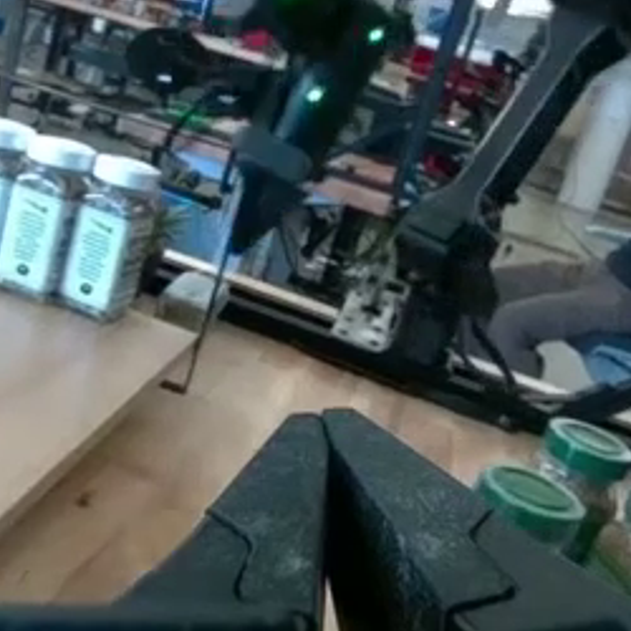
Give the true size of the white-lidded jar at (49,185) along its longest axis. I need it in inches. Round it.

The longest measurement of the white-lidded jar at (49,185) is around 4 inches.

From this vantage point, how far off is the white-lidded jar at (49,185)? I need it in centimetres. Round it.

Along the camera's viewing axis, the white-lidded jar at (49,185) is 55 centimetres out.

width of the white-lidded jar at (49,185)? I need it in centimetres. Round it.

The estimated width of the white-lidded jar at (49,185) is 4 centimetres.

